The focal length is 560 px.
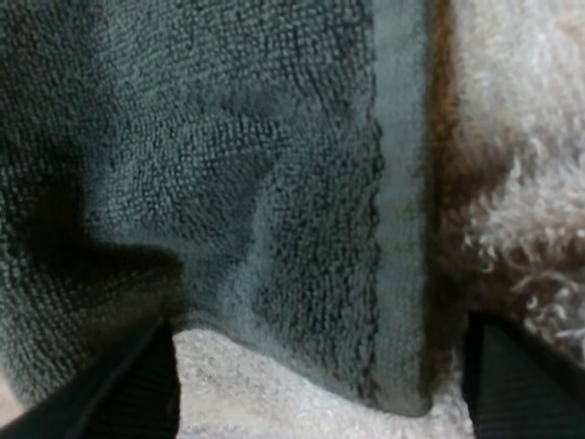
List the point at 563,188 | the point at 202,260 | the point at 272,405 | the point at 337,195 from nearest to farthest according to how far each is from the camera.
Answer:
the point at 563,188
the point at 337,195
the point at 202,260
the point at 272,405

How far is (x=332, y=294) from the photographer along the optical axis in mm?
127

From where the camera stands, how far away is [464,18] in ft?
0.33

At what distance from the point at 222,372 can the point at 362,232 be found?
78 millimetres

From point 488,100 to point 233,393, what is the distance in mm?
123

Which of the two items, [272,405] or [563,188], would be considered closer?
[563,188]

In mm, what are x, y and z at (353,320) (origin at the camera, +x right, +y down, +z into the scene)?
(12, 21, 125)

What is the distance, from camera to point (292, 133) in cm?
12.1

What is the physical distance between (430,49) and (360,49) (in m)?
0.01

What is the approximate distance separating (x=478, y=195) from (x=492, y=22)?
0.104ft

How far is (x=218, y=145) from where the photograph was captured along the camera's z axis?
0.429 feet

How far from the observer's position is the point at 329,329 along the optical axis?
0.13m

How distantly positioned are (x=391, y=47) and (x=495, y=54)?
2.0 cm

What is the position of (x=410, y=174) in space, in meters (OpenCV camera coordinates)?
(0.023, -0.011, 0.114)

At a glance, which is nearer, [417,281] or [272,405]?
[417,281]

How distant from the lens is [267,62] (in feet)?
0.38

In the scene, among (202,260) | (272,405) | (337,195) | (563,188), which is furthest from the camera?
(272,405)

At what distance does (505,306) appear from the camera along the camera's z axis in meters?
0.11

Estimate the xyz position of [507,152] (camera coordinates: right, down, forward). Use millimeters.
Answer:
(39, -14, 104)

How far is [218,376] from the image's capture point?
17.6 cm

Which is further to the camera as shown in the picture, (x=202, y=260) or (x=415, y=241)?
(x=202, y=260)

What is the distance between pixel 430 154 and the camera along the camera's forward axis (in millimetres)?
112

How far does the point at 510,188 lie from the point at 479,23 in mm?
31
